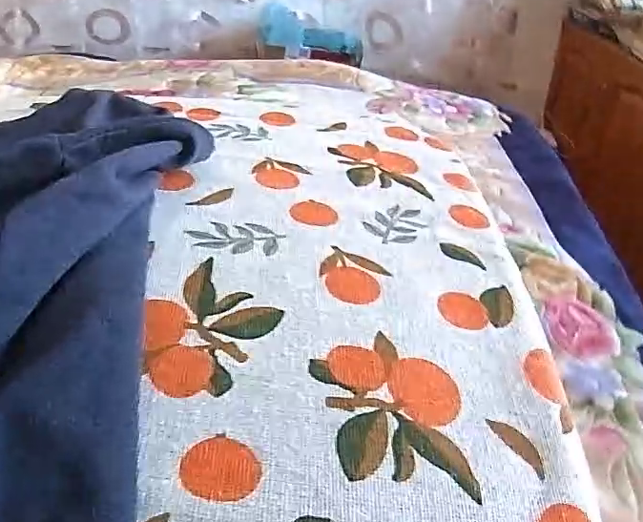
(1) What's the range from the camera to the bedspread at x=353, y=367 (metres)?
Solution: 0.182
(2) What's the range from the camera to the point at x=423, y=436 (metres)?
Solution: 0.165
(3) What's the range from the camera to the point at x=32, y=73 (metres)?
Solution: 1.189
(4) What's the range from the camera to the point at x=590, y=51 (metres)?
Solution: 1.659
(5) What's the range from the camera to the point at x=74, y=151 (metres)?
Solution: 0.221
